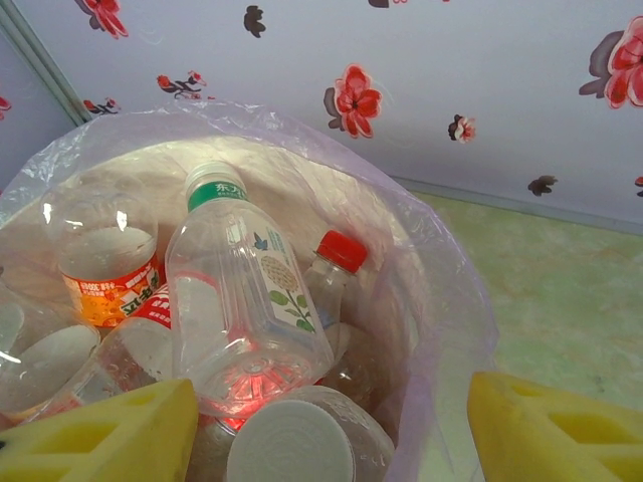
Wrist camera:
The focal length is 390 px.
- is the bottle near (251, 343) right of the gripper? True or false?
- False.
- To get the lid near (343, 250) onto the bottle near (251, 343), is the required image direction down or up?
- Down.
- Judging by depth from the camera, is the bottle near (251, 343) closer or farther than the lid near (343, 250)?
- Closer.
